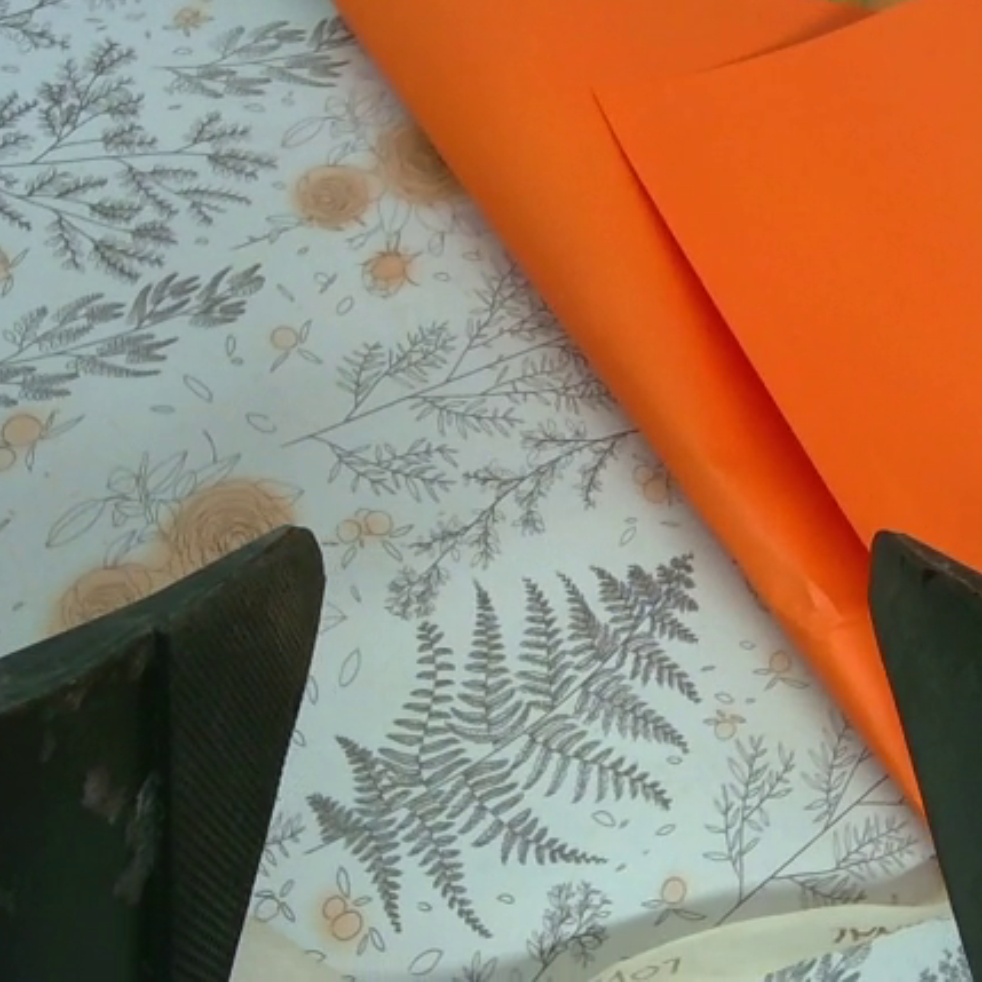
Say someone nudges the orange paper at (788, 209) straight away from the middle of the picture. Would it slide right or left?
right
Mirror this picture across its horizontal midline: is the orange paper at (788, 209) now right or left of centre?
right
